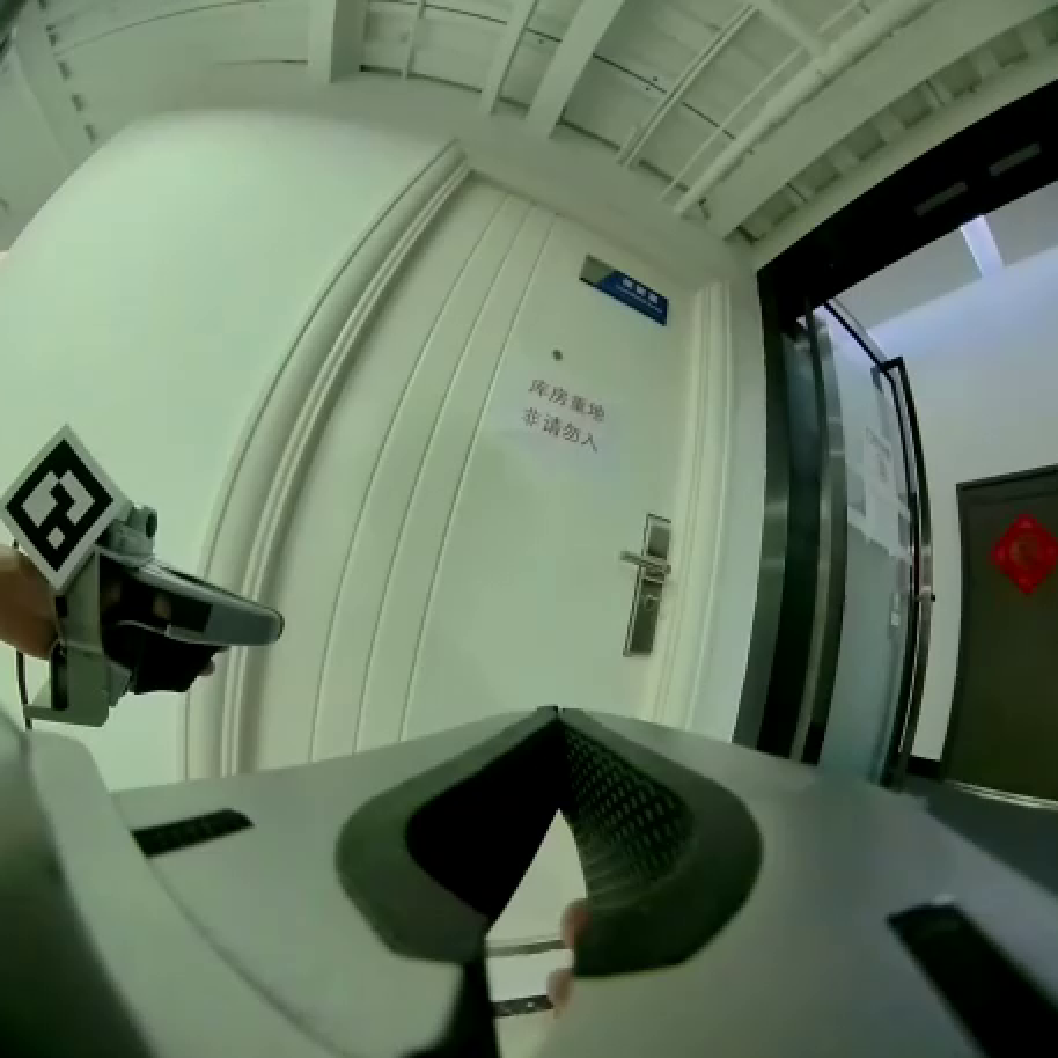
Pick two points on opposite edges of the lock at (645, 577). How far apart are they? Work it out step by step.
Real span ~ 30.6 cm
Endpoints: (645, 522), (645, 656)
Span in pixels = 656 - 522 = 134 px
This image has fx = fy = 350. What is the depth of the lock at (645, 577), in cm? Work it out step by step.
Distance from the camera = focal length * real span / span in pixels = 350 * 30.6 / 134 = 79.9 cm
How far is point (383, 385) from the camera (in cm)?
59.6
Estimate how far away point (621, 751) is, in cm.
8.0
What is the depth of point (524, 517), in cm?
68.5
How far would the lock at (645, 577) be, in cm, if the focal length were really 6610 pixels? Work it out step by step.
Distance from the camera = focal length * real span / span in pixels = 6610 * 30.6 / 134 = 1509.4 cm
